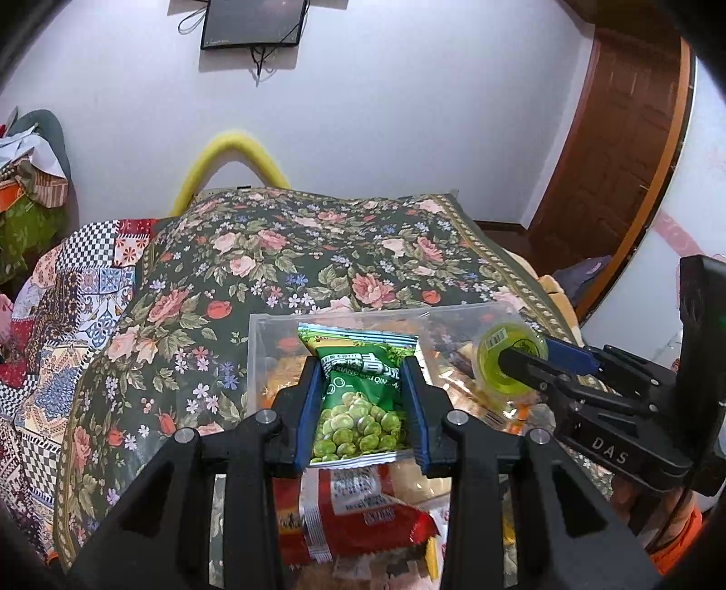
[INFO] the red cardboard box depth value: Not in this picture.
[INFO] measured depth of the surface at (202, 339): 10 inches.
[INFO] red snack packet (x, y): (363, 518)
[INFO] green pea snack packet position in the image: (358, 400)
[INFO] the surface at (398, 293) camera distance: 14 inches.
